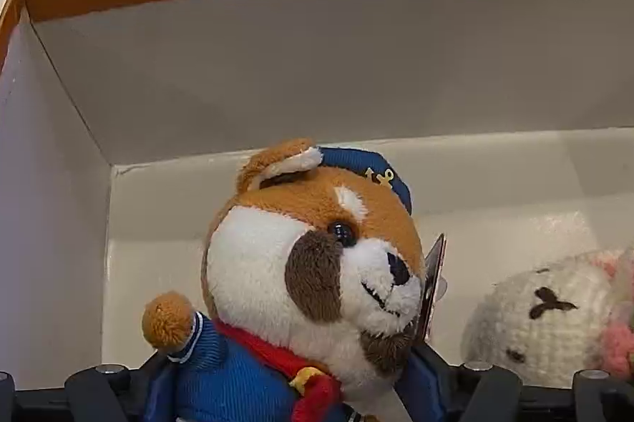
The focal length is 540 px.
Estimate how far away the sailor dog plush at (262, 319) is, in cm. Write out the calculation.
True size ≈ 6.5 cm
Edge pixels: (143, 333), (420, 301)
Apparent size = √((420 - 143)² + (333 - 301)²) = 279 px
Depth = focal length × true size / apparent size = 540 × 6.5 / 279 = 12.6 cm
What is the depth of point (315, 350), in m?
0.120
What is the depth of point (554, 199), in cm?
23.6
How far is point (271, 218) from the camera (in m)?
0.128
